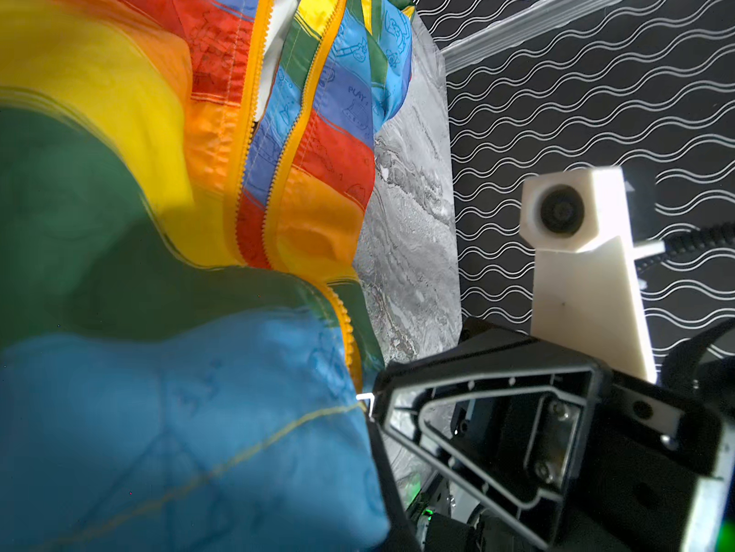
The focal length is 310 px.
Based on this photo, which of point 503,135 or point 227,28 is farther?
point 503,135

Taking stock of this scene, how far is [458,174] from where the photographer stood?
0.684 metres

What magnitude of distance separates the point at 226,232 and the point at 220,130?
5.4 cm

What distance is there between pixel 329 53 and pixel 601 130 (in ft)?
1.785

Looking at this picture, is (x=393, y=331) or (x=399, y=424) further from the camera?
(x=393, y=331)

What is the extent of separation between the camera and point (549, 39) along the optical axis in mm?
591

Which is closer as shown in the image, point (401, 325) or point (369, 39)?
point (369, 39)

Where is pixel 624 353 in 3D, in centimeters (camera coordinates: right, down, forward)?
(10.3, 2.9, 12.7)

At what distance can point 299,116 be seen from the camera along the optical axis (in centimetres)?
21.5

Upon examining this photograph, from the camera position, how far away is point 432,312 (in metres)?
0.503

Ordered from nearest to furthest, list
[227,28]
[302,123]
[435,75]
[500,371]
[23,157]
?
[23,157], [500,371], [227,28], [302,123], [435,75]

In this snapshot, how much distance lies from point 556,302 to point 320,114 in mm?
201

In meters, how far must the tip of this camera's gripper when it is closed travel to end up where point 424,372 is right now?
0.030

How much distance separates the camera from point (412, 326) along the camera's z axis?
1.439 feet

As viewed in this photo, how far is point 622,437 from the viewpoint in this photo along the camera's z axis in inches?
4.51

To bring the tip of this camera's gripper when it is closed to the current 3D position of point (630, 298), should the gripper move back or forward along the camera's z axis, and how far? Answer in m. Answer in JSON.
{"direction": "forward", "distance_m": 0.026}

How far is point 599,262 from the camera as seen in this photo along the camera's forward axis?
12.9 centimetres

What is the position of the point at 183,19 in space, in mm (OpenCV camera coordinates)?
(-100, -130, 157)

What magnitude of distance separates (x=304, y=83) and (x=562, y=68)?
600 millimetres

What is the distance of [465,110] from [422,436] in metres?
0.726

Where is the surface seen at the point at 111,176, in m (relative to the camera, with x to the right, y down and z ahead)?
(-0.079, -0.029, 0.091)

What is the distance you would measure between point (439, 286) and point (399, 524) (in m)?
0.482

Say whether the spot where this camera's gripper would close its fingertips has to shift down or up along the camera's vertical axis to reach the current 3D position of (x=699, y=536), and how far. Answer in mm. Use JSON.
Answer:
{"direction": "down", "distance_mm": 26}

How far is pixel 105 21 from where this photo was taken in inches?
4.33

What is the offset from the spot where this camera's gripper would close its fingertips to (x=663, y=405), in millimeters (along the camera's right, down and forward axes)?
(105, -5, 14)

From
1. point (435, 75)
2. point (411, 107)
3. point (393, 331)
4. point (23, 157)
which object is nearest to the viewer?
point (23, 157)

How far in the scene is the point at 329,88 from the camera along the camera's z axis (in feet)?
0.799
